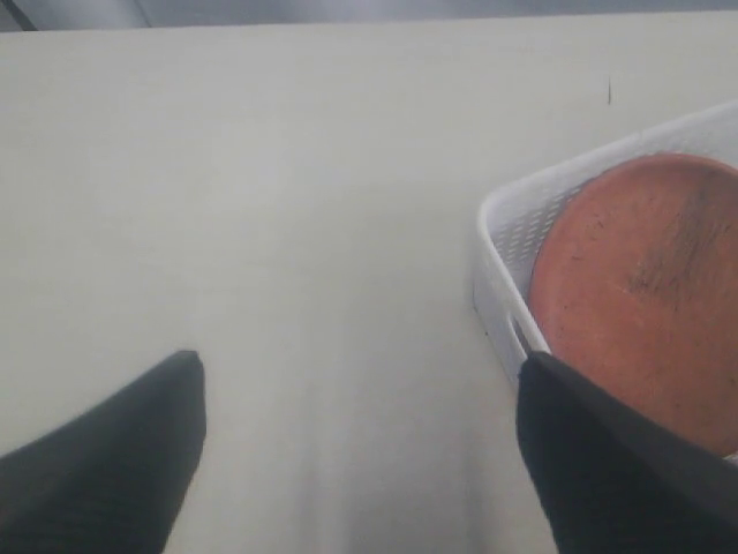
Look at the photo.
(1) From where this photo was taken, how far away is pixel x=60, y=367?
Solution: 32.8 cm
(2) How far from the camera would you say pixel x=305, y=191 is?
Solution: 37.3 cm
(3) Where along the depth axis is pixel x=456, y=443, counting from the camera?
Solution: 30.3 cm
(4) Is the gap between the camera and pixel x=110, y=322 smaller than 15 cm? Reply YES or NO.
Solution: NO
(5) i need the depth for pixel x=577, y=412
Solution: 9.4 cm
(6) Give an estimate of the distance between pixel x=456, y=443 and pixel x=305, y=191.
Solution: 18.1 cm
